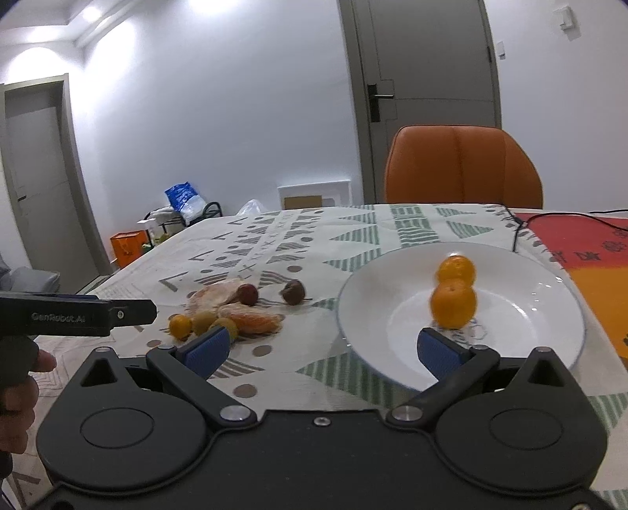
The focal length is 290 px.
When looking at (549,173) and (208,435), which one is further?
(549,173)

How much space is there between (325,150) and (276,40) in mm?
802

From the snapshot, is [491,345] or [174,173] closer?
[491,345]

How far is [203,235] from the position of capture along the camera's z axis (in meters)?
0.558

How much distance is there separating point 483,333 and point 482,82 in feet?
5.744

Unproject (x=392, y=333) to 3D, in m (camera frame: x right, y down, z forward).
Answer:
(0.059, 0.062, 0.235)

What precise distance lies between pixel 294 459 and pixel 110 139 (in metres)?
2.862

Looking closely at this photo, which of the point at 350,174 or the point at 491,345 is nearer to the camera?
the point at 491,345

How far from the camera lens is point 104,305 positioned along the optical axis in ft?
0.489

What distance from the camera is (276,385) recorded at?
0.677 ft

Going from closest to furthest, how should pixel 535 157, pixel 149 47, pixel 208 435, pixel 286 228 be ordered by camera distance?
pixel 208 435
pixel 286 228
pixel 535 157
pixel 149 47

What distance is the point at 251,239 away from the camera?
1.619 feet

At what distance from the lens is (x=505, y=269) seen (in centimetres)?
25.4

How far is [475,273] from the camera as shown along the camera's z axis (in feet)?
0.838

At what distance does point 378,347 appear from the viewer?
210 millimetres

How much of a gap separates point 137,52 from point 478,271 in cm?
265.9

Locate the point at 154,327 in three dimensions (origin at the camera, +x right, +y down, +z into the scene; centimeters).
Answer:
(-19.2, 7.9, 28.9)

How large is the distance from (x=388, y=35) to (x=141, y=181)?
2.131 meters

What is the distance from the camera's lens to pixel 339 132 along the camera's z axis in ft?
5.375

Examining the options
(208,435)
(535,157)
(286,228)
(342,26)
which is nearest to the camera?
(208,435)

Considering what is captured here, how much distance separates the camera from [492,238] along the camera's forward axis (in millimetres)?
375

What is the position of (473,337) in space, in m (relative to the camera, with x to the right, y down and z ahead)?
(0.125, 0.066, 0.214)

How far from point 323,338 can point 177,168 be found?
2.151 metres
